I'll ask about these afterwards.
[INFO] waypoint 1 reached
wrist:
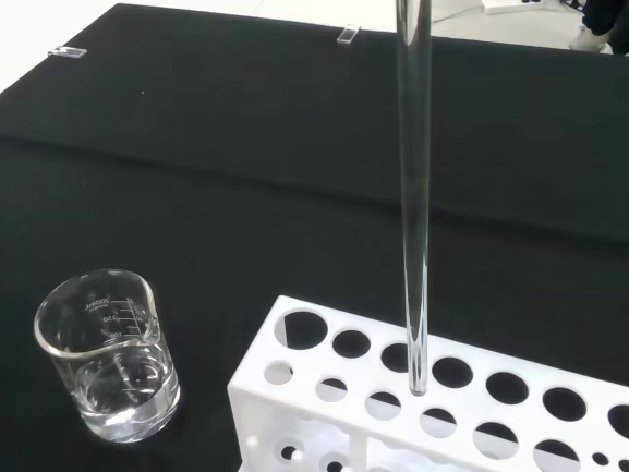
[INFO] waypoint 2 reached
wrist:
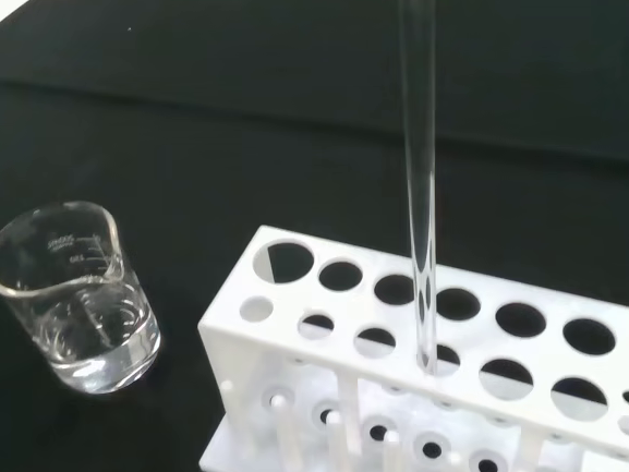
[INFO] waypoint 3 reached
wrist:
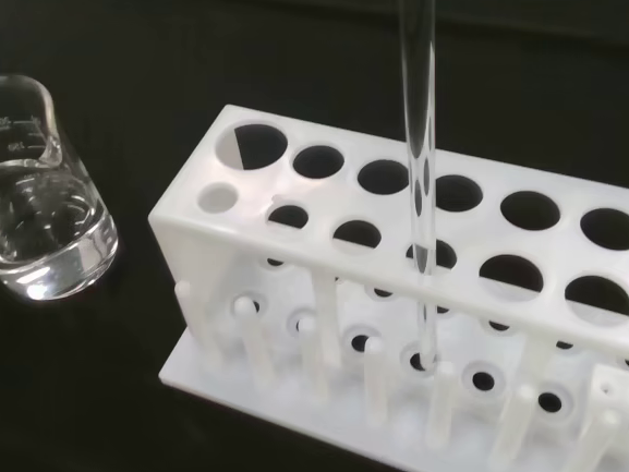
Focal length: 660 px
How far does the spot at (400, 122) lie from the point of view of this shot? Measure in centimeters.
41.3 centimetres

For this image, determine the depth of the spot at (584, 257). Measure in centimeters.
23.5 centimetres

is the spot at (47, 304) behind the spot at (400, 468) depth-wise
yep

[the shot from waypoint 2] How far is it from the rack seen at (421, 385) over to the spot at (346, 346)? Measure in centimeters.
3.7 centimetres

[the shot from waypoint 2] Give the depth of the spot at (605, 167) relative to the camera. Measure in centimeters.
49.5 centimetres

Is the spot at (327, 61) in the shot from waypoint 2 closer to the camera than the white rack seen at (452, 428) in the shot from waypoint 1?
nope

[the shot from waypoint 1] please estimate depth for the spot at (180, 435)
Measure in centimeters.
43.7 centimetres

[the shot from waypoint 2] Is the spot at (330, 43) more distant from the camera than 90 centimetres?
nope

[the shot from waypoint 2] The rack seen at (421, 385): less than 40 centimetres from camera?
yep

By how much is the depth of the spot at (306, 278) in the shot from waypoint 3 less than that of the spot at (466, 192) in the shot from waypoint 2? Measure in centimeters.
14.9 centimetres

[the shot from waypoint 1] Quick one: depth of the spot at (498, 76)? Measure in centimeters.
76.3 centimetres

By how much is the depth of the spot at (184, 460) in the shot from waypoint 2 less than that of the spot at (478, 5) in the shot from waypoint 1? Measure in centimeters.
233.3 centimetres

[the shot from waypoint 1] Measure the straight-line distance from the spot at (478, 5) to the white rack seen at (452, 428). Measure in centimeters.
263.1 centimetres

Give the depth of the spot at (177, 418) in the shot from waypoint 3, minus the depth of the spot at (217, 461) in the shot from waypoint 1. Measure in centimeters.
-11.9 centimetres

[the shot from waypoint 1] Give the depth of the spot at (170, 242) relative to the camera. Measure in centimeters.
57.8 centimetres

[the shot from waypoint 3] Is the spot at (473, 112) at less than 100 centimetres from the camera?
yep

